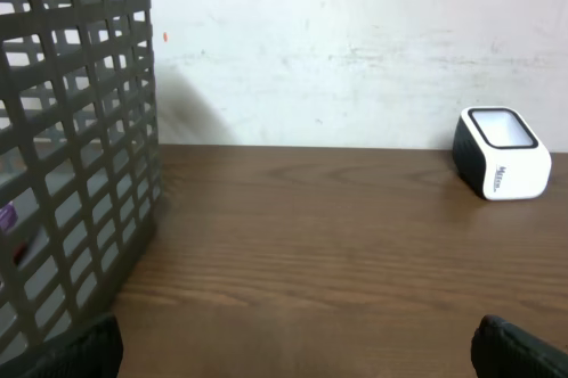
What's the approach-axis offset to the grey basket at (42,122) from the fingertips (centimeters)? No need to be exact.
about 14 centimeters
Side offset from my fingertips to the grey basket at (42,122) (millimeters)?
145 millimeters left
